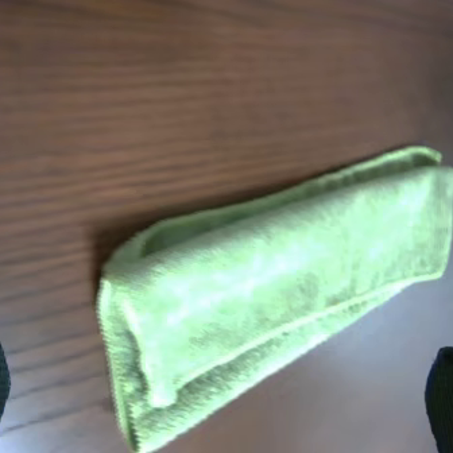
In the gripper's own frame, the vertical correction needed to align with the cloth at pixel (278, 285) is 83mm down.
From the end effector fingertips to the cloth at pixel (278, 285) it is 171mm.
